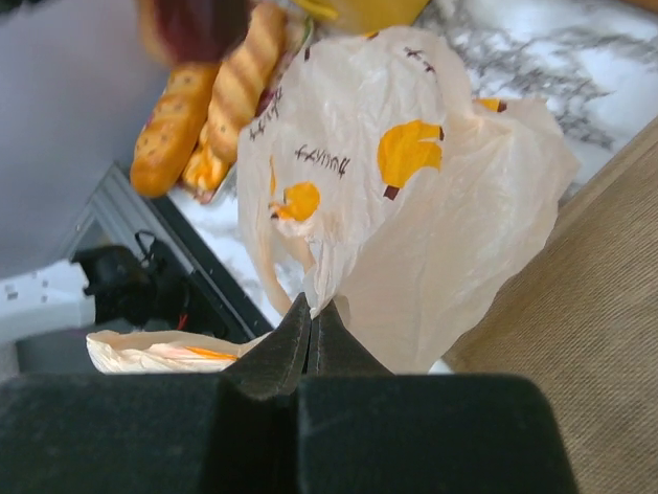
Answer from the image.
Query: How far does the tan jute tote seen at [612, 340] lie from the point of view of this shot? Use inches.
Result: ~8.9 in
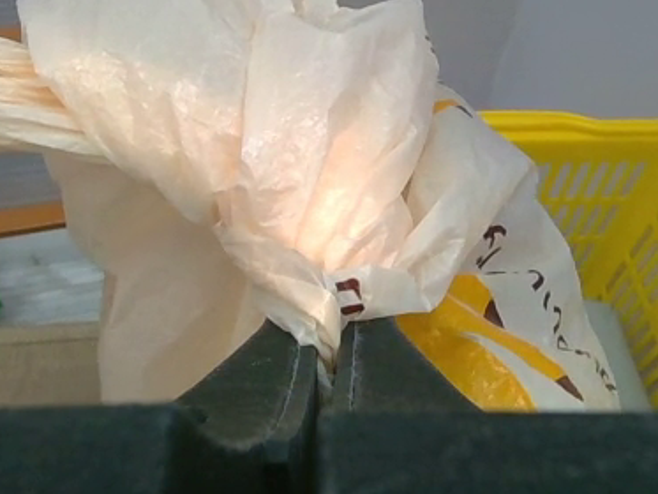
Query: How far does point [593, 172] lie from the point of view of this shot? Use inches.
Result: ~20.8 in
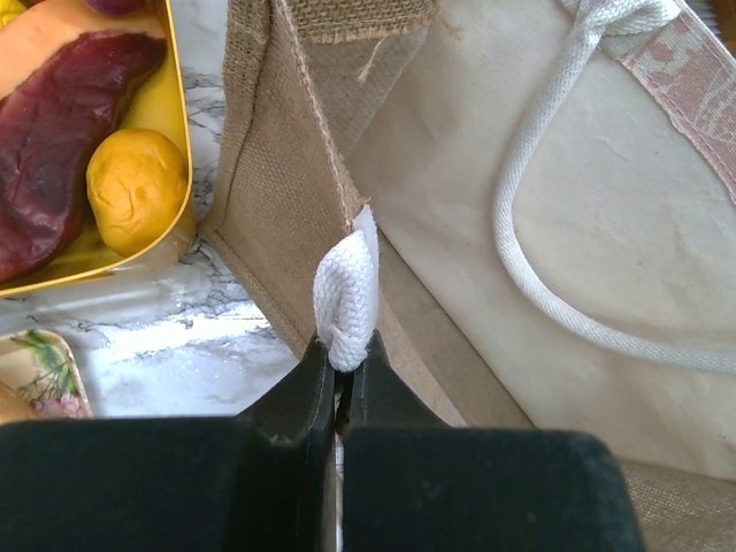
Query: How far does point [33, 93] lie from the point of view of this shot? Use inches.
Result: ~11.2 in
